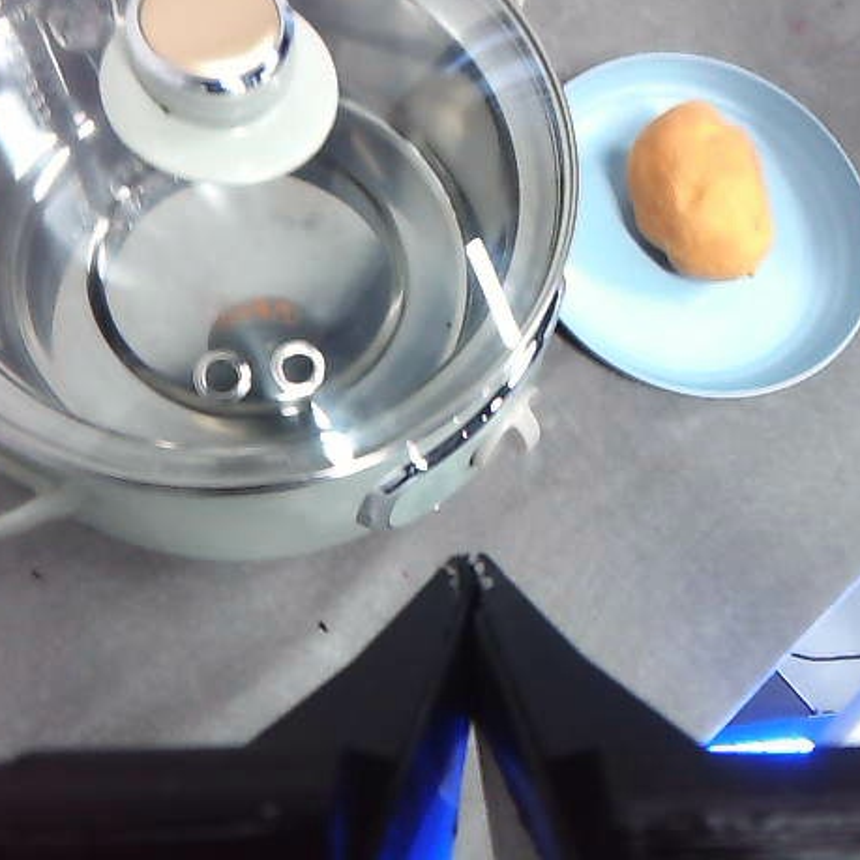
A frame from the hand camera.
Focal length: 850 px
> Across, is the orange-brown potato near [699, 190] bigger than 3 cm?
Yes.
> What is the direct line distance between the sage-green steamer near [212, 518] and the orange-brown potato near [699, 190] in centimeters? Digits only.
28.1
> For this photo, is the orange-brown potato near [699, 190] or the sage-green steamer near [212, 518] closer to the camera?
sage-green steamer
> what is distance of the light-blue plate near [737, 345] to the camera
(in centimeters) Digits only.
45.1
